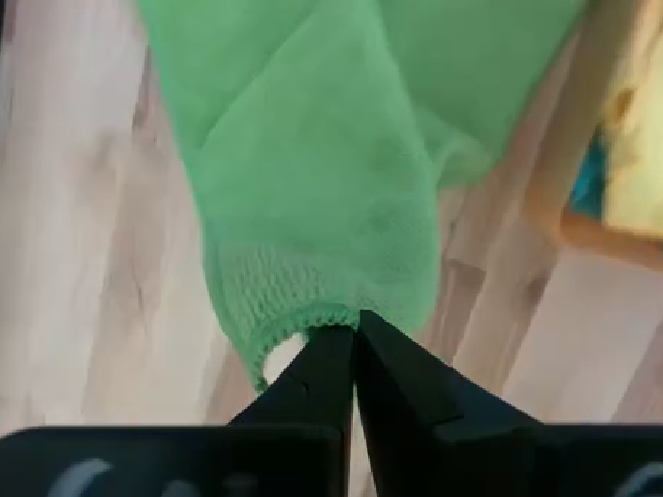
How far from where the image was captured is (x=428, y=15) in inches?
11.68

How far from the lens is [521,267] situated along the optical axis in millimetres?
335

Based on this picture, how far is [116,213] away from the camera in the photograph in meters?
0.323

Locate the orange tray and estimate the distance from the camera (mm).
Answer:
[592,223], 280 mm

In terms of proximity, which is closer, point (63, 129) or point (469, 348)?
point (63, 129)

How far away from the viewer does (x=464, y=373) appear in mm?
353

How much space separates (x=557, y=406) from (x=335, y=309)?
32.5cm

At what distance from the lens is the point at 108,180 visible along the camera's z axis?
318 mm

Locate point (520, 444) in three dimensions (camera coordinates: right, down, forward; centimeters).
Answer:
(1.5, 1.6, 3.9)

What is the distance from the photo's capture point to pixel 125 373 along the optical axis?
1.152 ft

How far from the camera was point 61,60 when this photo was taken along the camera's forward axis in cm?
29.9

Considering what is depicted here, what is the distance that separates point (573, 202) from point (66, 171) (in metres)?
0.330

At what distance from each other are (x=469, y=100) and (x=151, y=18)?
8.25 inches

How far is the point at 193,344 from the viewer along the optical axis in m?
0.346

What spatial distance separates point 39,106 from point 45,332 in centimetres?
16.6

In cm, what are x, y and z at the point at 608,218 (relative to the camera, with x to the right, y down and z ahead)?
(15.7, -1.7, 27.5)

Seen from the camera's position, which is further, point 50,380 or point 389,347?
point 50,380

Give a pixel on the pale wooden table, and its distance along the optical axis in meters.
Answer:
(86, 276), 0.333 meters

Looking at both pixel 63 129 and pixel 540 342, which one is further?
pixel 540 342

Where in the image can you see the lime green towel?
[331,145]
